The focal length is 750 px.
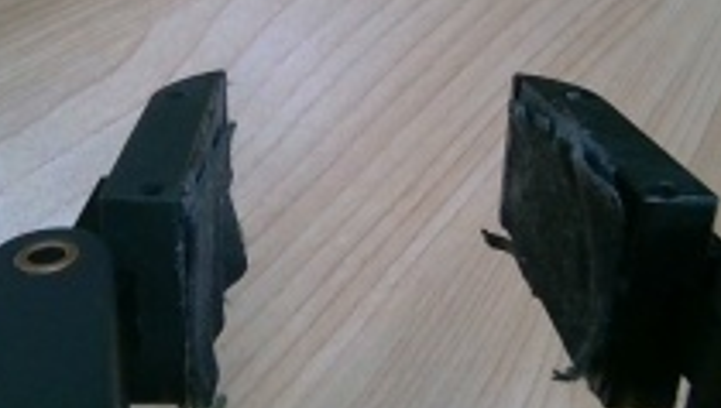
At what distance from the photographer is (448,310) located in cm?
16.9

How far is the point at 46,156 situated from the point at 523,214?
0.305ft

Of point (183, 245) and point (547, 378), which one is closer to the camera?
point (183, 245)

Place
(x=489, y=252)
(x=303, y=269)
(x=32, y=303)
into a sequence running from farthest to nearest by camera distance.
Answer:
(x=489, y=252)
(x=303, y=269)
(x=32, y=303)

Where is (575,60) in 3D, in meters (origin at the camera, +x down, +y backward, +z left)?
(-0.042, -0.220, -0.062)

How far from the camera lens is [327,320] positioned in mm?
156

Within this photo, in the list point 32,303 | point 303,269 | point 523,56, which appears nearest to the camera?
point 32,303

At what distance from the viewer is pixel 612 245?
8.0 centimetres

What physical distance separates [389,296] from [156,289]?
9.3 centimetres

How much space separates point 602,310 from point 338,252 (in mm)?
85

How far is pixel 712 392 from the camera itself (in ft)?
0.256

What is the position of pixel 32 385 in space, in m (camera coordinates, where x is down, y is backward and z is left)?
(0.014, -0.056, 0.025)

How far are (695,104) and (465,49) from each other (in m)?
0.081

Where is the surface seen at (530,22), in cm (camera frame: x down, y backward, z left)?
(-5.3, -21.8, -4.9)

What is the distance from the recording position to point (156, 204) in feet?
0.239

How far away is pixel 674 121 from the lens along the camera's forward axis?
227mm

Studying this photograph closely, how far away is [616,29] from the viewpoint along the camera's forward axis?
9.19 inches

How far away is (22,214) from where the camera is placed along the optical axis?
0.448 ft

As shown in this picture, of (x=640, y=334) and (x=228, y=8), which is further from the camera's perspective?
(x=228, y=8)

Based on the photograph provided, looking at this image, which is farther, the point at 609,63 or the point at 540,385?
the point at 609,63

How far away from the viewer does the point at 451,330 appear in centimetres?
16.7

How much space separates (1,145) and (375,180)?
0.081 m

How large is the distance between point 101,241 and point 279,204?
0.088 metres
